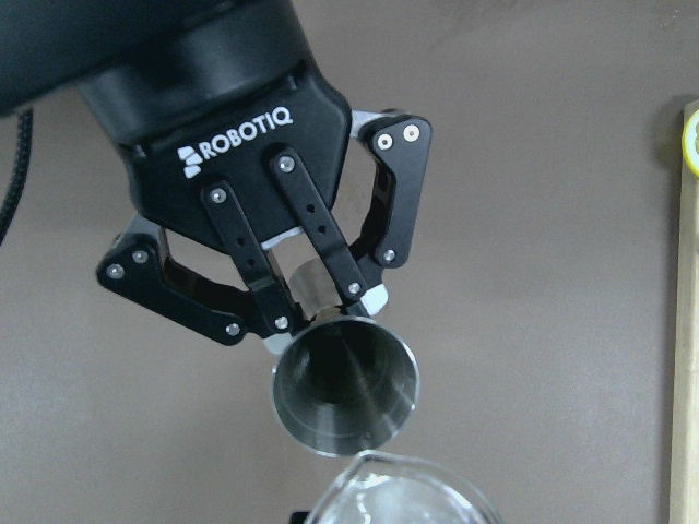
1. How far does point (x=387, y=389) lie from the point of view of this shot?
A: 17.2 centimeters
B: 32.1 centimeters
A
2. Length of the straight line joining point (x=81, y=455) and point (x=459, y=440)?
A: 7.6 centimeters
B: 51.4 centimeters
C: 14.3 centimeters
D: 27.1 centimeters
D
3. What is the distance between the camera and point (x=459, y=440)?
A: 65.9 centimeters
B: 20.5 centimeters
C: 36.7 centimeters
C
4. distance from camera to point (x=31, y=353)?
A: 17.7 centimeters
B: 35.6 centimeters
B
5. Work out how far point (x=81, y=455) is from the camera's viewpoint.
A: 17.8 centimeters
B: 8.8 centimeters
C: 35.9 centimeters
C
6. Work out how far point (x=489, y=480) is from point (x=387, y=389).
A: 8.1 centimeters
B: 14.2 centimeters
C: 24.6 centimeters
C
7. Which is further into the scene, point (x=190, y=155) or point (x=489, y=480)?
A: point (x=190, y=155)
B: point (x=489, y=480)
B
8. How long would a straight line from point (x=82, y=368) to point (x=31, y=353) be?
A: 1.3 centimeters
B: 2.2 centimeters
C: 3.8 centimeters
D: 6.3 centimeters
C
